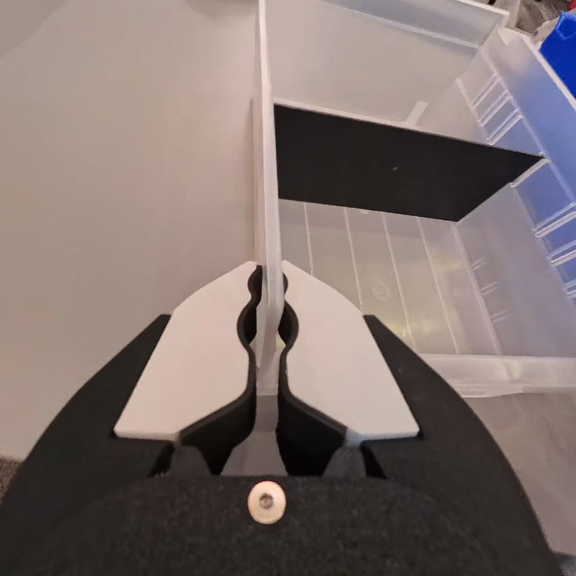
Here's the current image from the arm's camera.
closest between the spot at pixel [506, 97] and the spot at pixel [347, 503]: the spot at pixel [347, 503]
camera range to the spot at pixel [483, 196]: 257 millimetres
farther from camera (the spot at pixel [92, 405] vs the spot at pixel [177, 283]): the spot at pixel [177, 283]
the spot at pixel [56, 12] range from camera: 285 millimetres
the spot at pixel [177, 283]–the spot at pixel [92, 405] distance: 135 millimetres
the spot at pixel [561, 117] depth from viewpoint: 217 millimetres
